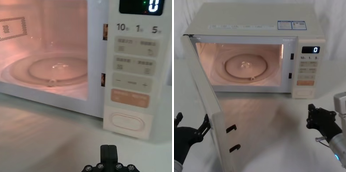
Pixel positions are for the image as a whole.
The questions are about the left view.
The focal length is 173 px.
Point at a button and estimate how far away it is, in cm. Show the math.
Location: (127, 122)
Edges: (111, 118), (144, 126)
Span in pixels = sqrt((144 - 111)**2 + (126 - 118)**2) = 34 px
Physical span ~ 5.5 cm
Depth = focal length * physical span / span in pixels = 173 * 5.5 / 34 = 28.0 cm
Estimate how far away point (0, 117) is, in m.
0.35
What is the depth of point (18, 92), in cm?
38.2
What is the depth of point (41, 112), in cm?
36.6
